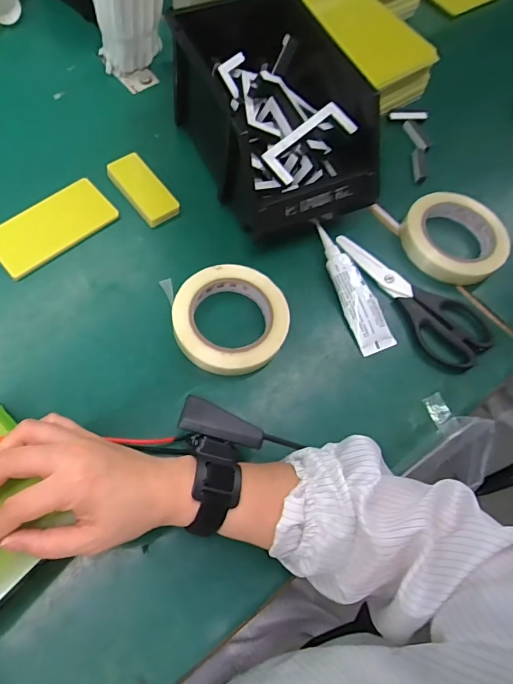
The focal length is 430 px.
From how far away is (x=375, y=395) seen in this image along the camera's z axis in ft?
1.433

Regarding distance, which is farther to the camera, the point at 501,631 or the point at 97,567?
the point at 97,567

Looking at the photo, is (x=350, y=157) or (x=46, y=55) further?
(x=46, y=55)

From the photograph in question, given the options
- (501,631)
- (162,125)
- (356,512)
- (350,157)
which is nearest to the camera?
(501,631)

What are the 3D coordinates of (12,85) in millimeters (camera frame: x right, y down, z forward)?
(-322, -339, 540)

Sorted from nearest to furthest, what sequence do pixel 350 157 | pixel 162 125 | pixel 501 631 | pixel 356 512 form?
pixel 501 631
pixel 356 512
pixel 350 157
pixel 162 125

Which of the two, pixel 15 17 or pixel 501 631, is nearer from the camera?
pixel 501 631

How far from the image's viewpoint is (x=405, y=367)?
18.02 inches

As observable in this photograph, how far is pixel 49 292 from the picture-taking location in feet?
1.406

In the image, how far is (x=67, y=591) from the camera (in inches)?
12.93

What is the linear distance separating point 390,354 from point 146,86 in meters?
0.467

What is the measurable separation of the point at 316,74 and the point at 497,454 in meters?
0.947

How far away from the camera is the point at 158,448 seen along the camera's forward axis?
382mm

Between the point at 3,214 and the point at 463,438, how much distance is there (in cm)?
54.3

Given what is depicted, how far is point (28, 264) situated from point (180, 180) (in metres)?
0.206

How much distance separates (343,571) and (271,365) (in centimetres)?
18.5

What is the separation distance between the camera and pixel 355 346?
1.501ft

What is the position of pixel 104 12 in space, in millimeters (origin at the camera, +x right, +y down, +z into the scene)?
(-182, -392, 502)

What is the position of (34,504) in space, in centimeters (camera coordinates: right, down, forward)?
(-14.3, 10.4, 26.1)

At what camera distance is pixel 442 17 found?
71.6 centimetres

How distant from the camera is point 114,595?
33.5 centimetres

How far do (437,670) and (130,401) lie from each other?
292 mm

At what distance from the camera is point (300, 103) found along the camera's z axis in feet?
1.546
